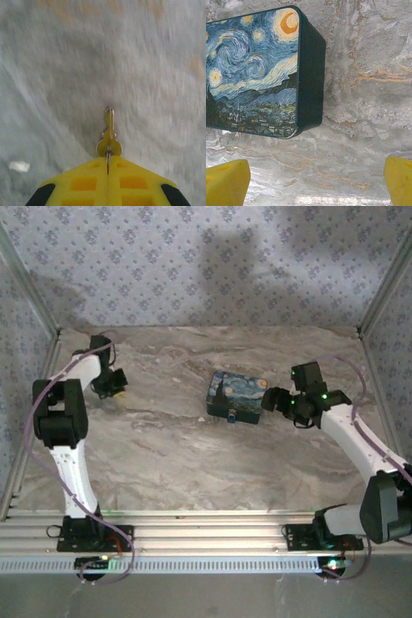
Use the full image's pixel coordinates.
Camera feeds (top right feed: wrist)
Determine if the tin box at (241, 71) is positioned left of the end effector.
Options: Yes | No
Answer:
Yes
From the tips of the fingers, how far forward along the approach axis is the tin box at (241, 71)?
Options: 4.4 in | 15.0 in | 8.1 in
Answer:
4.4 in
